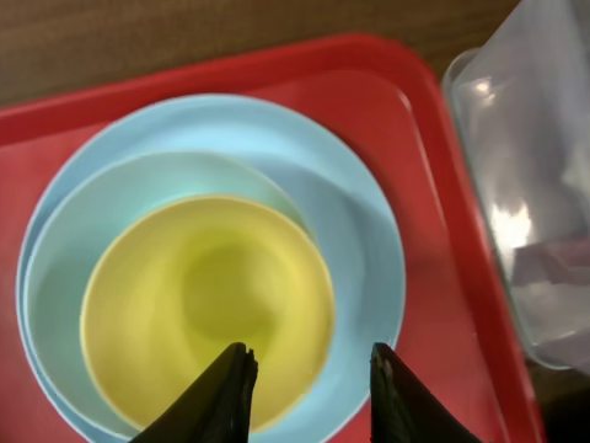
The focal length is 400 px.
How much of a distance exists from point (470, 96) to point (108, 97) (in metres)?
0.200

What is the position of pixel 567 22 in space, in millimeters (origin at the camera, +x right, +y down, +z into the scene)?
(93, -68, 130)

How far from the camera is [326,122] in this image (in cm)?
22.6

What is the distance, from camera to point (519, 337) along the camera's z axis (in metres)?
0.209

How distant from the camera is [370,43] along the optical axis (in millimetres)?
218

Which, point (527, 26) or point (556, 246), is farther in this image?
point (556, 246)

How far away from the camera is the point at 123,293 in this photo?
5.51 inches

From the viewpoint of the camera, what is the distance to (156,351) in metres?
0.154

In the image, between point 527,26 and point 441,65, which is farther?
point 441,65

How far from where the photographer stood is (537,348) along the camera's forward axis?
0.695 feet

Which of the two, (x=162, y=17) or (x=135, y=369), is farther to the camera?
(x=162, y=17)

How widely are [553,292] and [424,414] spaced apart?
18.8 centimetres

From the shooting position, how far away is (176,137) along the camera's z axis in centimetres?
21.0

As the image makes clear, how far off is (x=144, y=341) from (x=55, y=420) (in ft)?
0.337

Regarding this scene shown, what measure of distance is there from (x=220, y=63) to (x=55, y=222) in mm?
112

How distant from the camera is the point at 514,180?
0.226m

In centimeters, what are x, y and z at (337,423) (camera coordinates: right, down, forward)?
(2.1, 9.8, 19.2)
